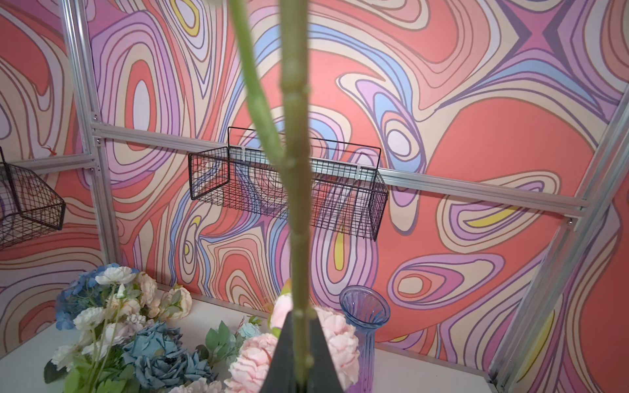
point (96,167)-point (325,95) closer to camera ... point (325,95)
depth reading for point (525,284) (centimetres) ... 52.3
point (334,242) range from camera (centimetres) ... 60.7
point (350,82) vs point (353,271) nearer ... point (350,82)
